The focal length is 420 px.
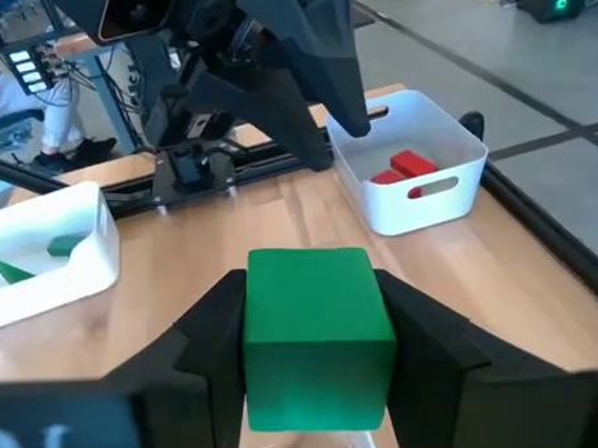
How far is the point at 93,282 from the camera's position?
499mm

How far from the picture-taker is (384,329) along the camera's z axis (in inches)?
3.31

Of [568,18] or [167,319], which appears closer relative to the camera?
[167,319]

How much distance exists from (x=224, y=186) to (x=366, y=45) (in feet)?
9.42

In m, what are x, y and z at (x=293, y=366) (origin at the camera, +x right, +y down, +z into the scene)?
(-0.001, 0.028, 0.083)

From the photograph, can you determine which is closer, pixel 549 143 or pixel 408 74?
pixel 549 143

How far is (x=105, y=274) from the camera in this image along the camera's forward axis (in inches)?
19.75

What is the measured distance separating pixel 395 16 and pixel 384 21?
14.6 cm

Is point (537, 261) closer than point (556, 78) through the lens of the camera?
Yes

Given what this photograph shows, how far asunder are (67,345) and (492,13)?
3.63m

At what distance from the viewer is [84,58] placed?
5.524ft

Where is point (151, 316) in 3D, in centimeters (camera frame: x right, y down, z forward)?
(-16.6, 10.5, 46.5)

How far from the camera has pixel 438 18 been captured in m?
3.28

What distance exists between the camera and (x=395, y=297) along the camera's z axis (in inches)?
3.47

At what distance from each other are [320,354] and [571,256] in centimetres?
43.1

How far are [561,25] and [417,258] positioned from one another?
3.11 m

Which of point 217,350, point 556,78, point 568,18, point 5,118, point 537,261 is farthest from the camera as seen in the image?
point 568,18

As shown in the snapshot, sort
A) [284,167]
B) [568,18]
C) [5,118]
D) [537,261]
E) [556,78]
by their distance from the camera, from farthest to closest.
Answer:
[568,18] > [556,78] > [5,118] > [284,167] > [537,261]

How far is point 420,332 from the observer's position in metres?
0.08

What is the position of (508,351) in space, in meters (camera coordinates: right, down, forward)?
(0.032, 0.020, 0.066)

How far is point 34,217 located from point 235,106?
1.563ft

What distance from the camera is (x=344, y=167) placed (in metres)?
0.54

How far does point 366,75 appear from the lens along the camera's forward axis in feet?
8.93
